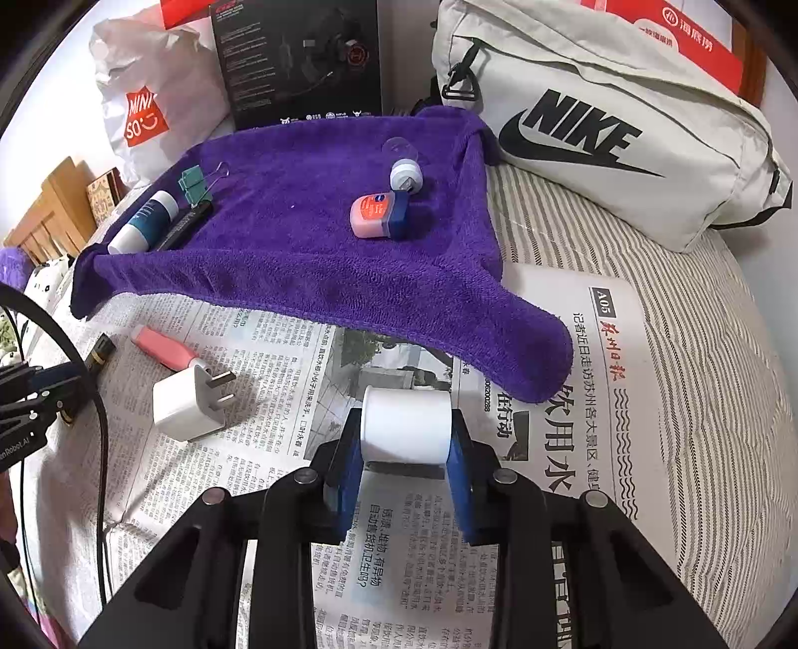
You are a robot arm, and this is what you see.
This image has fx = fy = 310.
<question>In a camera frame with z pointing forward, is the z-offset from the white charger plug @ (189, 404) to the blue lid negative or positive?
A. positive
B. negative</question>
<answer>A</answer>
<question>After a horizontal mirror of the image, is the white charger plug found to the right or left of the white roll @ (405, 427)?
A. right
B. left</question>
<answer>A</answer>
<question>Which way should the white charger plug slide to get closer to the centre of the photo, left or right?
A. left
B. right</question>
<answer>B</answer>
